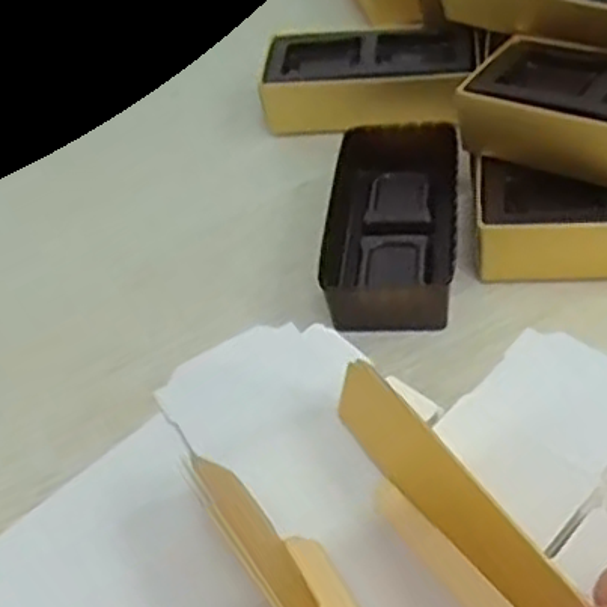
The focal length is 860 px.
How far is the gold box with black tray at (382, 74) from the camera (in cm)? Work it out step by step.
Edge pixels: (259, 79), (474, 69)
Actual size ≈ 11.7 cm
Size in pixels = sqrt((474 - 259)^2 + (79 - 69)^2) = 215 px
Distance from the camera = focal length * actual size / size in pixels = 860 * 11.7 / 215 = 46.8 cm
